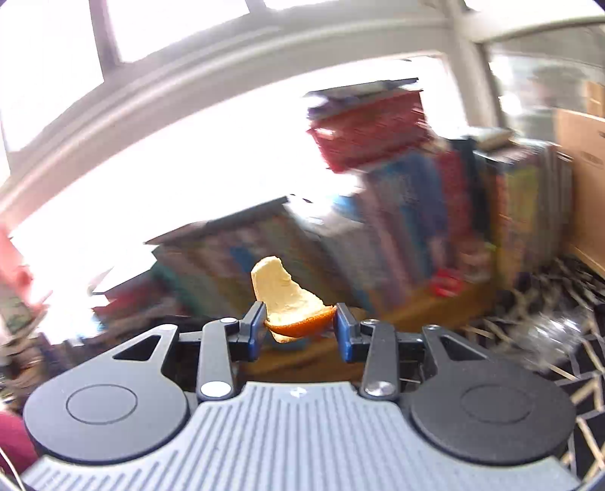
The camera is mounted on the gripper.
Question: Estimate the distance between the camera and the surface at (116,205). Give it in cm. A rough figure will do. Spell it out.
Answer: Fifty-two centimetres

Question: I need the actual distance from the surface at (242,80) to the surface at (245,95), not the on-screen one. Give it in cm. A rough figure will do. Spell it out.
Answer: Three centimetres

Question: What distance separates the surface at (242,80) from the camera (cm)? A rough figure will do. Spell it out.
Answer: Forty centimetres

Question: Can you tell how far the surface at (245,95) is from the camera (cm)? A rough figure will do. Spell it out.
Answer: Forty-two centimetres

